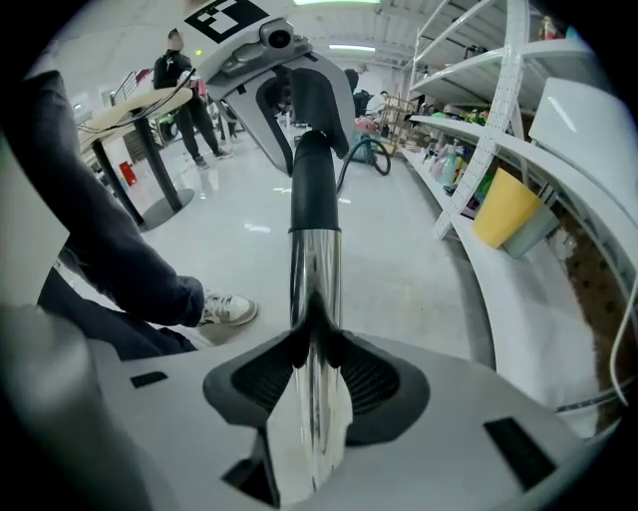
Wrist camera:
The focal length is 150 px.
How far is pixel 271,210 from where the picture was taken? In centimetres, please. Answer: About 78.5 centimetres.
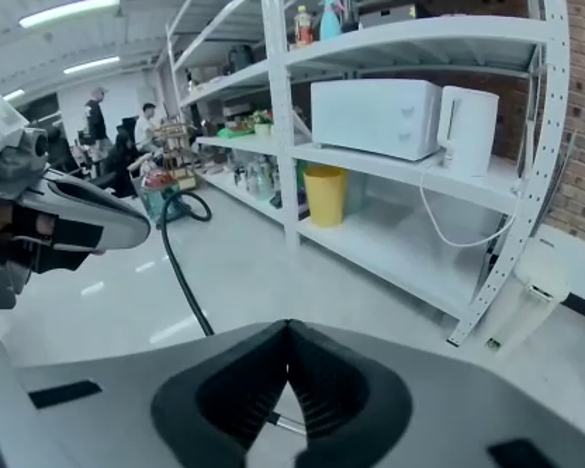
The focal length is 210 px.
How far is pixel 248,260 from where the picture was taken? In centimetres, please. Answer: About 121.6 centimetres.
